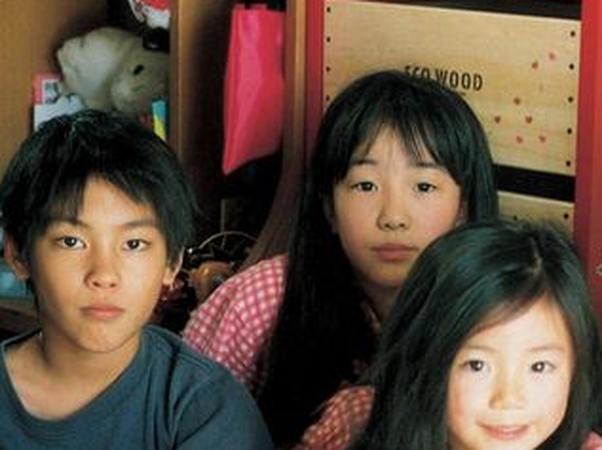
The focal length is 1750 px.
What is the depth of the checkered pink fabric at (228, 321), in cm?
212.5
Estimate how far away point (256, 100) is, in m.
2.393
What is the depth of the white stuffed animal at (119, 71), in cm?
278.3
